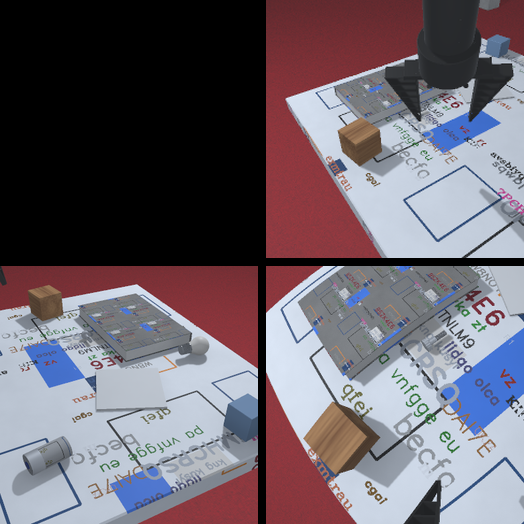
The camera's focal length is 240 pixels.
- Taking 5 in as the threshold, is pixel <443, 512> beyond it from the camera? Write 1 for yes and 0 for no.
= 1
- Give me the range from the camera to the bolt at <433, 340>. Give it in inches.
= 9.6
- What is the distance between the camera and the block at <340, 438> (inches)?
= 8.1
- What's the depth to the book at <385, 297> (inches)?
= 10.0
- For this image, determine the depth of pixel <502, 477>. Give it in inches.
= 8.4
